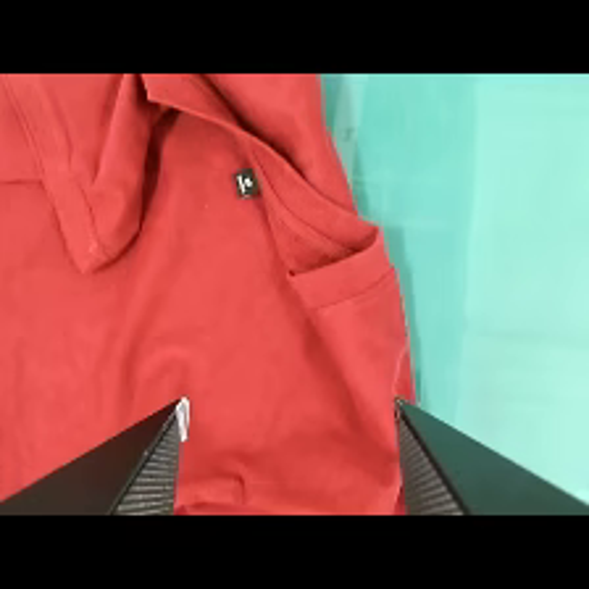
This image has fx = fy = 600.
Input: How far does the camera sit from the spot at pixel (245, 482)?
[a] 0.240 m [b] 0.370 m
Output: [b]
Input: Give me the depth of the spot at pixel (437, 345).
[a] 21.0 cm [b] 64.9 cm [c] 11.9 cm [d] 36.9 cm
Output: [d]
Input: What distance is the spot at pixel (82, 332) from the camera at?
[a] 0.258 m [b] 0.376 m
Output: [b]
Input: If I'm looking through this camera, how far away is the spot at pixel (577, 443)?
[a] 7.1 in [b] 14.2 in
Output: [b]
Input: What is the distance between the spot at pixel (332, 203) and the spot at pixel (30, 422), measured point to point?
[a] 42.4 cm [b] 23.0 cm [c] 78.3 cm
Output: [b]
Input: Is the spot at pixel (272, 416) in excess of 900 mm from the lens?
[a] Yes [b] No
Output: [b]
